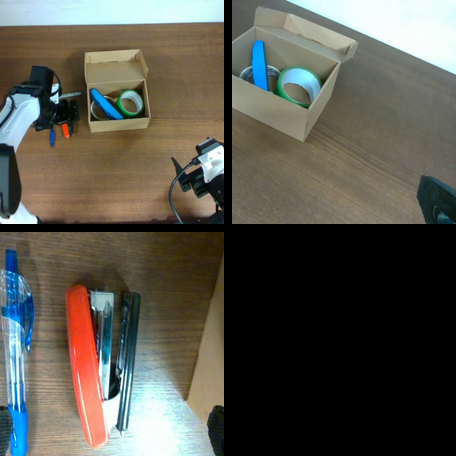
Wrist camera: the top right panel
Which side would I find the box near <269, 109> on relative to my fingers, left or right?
Hmm, left.
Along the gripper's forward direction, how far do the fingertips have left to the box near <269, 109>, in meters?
Estimated 0.24 m.
